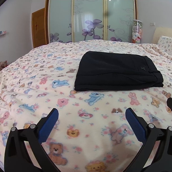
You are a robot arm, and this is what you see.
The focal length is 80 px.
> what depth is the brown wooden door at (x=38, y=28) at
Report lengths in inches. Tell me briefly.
The camera is 78.5 in from the brown wooden door at (x=38, y=28).
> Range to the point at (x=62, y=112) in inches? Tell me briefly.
Somewhere near 6.4 in.
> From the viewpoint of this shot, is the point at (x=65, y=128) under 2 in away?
no
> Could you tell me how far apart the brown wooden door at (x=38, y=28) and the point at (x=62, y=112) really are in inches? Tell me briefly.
Around 128.9 in.
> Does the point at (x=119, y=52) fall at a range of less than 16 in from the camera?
no
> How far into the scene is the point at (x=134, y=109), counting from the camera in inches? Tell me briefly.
The camera is 5.9 in from the point at (x=134, y=109).
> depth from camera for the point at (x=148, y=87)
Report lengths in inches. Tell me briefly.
I'd estimate 8.0 in.
